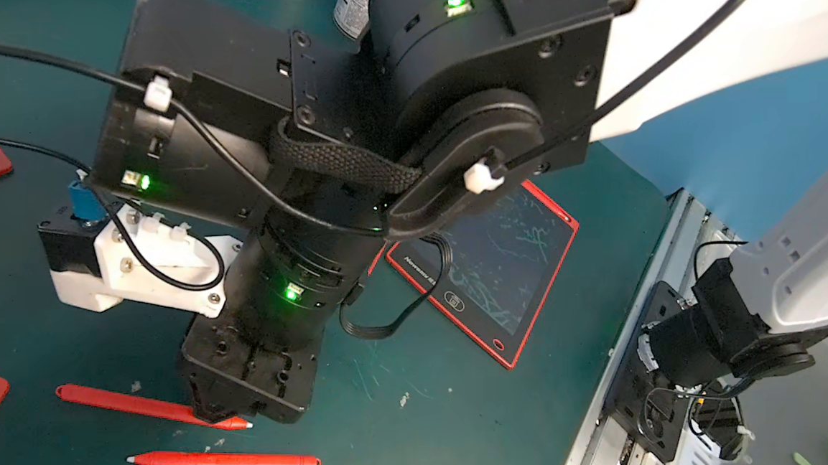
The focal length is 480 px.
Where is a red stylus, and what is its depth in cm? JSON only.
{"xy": [73, 393], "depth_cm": 28.4}
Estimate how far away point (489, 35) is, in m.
0.15
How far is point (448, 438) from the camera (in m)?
0.36
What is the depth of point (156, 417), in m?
0.29
